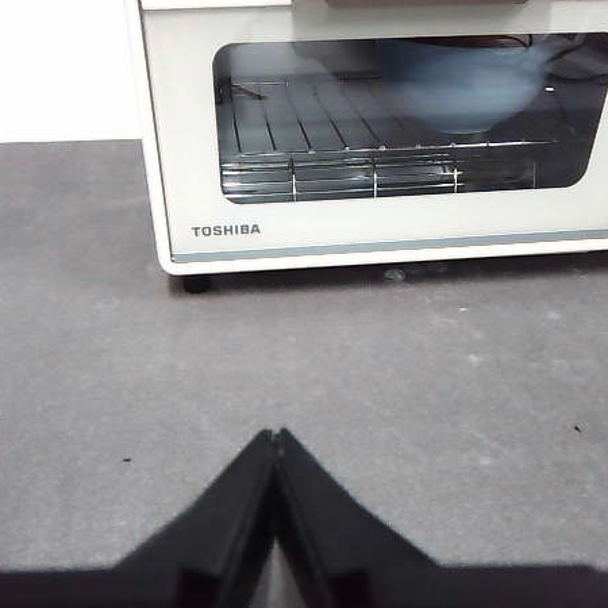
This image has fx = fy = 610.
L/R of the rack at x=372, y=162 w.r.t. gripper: right
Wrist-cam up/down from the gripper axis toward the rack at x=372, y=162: up
